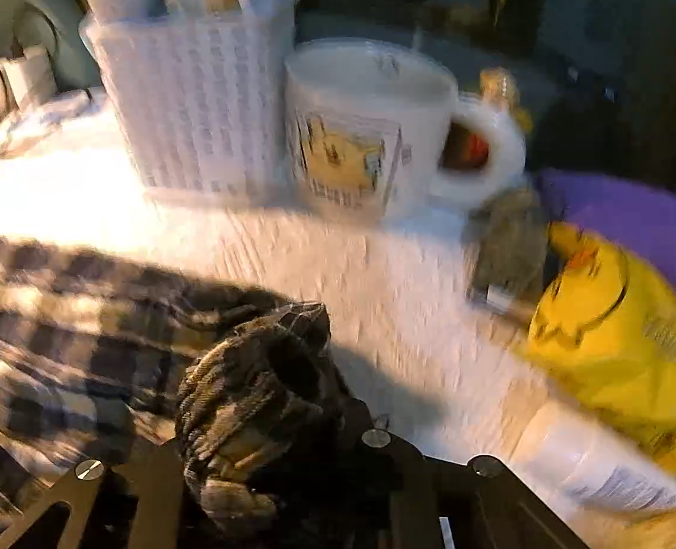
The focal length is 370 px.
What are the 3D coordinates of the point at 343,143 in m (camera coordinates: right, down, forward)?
(0.004, -0.063, 0.171)

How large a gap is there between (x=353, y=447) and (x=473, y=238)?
0.165 m

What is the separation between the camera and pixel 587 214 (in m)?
0.212

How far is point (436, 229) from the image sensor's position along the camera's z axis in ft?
0.700

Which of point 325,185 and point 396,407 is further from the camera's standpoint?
point 325,185

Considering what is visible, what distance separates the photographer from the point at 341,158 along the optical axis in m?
0.177

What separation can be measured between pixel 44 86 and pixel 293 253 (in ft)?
0.980

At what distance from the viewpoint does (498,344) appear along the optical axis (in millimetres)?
169

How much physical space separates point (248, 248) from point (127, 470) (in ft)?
0.436

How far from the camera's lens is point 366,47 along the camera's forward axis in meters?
0.208

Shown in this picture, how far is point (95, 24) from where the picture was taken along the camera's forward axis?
119mm

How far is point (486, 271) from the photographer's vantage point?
0.586ft

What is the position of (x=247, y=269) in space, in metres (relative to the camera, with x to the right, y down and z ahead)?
(-0.044, -0.002, 0.176)

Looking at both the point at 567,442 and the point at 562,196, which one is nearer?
the point at 567,442

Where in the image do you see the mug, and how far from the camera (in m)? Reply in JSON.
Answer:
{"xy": [367, 128], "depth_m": 0.164}

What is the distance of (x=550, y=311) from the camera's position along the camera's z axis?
0.141 meters

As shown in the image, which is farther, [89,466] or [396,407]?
[396,407]

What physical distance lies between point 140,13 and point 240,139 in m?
0.085
